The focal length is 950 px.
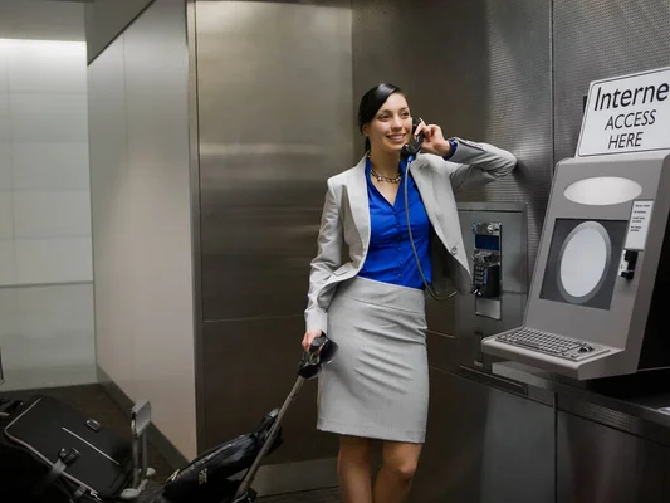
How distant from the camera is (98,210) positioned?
6.49 meters

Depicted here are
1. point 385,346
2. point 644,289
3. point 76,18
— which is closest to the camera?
point 644,289

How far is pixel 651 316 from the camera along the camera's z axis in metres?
2.66

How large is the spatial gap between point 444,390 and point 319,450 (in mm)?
1013

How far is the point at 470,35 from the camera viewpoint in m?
3.81

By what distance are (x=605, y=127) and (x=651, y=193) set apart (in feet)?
1.36

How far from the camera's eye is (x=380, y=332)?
130 inches

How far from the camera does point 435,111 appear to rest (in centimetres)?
413

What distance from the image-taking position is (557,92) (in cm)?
330

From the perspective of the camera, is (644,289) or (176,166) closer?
(644,289)

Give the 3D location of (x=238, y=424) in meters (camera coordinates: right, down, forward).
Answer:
(-0.48, 0.85, 4.70)

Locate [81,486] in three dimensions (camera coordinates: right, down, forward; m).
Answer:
(-0.94, 0.87, 3.52)

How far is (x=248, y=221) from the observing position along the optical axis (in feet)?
15.3

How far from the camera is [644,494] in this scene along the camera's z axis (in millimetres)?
2944

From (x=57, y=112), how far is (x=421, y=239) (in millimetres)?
3830

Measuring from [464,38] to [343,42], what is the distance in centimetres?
115

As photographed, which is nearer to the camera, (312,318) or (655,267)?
(655,267)

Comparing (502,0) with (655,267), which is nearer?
(655,267)

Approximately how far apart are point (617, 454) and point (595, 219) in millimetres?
808

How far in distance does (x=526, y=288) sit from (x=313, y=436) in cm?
174

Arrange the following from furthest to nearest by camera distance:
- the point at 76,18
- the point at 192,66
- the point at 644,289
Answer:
the point at 76,18 → the point at 192,66 → the point at 644,289

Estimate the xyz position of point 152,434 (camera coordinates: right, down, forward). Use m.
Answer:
(-1.06, 1.06, 5.53)

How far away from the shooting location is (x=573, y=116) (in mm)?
3213
